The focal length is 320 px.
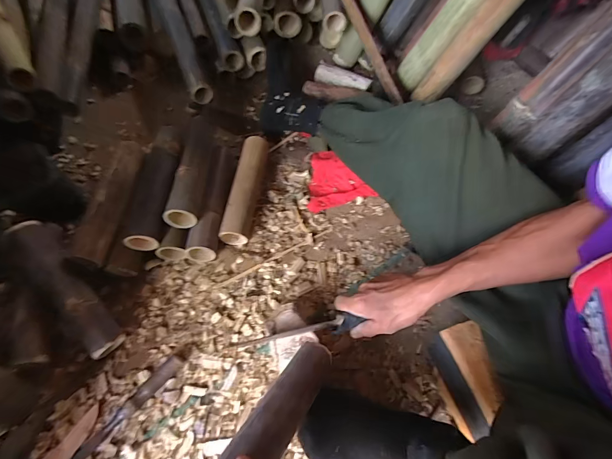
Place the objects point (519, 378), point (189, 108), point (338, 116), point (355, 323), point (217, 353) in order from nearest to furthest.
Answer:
point (519, 378)
point (355, 323)
point (217, 353)
point (338, 116)
point (189, 108)

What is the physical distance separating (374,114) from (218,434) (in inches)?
23.85

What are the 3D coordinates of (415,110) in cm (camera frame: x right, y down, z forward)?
(19.0, -20.8, 55.2)

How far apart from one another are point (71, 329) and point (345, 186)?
1.884 feet

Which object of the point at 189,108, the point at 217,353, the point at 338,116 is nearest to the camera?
the point at 217,353

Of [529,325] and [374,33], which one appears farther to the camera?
[374,33]

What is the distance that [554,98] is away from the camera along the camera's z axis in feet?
1.83

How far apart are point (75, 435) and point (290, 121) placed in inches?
27.42

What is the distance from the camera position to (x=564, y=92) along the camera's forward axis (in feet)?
1.79

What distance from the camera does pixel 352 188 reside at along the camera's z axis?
0.70 metres

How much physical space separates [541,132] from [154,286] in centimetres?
75.5

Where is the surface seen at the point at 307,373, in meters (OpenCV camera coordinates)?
(0.002, 0.193, 0.428)

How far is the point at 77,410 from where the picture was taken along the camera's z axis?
1.621 feet

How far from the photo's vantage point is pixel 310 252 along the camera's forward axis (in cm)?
65.0

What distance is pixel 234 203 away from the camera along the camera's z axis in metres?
0.64

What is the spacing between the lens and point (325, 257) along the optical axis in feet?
2.12

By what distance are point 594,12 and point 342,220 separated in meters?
0.89

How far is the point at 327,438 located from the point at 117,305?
0.43 metres

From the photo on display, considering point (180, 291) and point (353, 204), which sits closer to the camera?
point (180, 291)

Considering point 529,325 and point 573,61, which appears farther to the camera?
point 573,61

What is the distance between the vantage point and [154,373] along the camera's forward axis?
0.52 metres

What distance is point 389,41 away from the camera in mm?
861

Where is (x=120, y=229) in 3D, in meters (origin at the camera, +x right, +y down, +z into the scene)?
(-0.335, 0.000, 0.573)
